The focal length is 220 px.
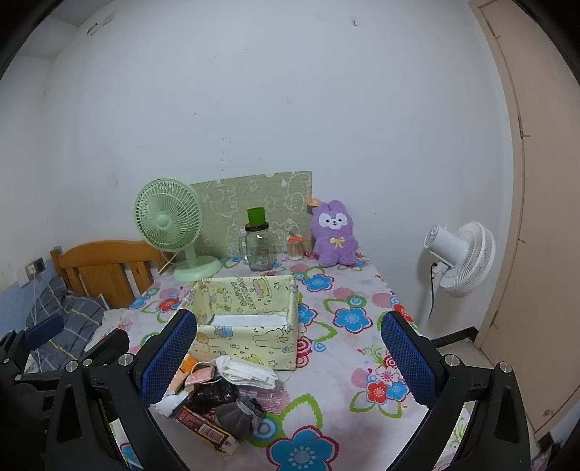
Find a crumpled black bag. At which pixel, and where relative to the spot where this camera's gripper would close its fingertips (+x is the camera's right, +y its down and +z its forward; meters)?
(214, 393), offset (-0.098, 0.155, 0.108)

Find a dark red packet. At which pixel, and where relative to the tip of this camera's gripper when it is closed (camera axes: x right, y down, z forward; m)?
(205,428), offset (-0.094, 0.166, 0.049)

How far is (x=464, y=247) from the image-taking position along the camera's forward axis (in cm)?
59.8

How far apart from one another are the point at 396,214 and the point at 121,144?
44.26 inches

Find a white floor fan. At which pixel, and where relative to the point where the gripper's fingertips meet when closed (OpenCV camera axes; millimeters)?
[460,259], offset (596, 2, 474)

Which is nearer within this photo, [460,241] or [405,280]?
[460,241]

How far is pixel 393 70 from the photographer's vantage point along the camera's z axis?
22.05 inches

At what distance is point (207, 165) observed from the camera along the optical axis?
27.55 inches

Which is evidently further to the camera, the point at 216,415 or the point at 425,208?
the point at 425,208

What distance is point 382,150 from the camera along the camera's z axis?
0.680 m

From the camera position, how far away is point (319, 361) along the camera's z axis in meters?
0.332

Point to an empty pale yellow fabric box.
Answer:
(247, 319)

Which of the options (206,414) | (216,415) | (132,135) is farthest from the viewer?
(132,135)

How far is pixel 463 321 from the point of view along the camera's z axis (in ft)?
3.152

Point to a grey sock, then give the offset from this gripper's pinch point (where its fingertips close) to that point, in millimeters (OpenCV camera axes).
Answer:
(237,411), offset (-63, 166, 89)

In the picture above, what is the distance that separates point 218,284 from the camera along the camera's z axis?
0.432 metres

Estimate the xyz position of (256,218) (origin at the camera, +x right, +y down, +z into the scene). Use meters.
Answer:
(-0.091, -0.086, 0.635)

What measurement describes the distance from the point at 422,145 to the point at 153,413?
3.444 feet

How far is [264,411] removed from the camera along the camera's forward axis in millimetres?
248

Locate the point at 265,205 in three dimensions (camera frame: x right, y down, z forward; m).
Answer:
(-0.079, -0.147, 0.753)

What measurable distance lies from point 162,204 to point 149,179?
1.001ft

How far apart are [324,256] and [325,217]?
0.126m
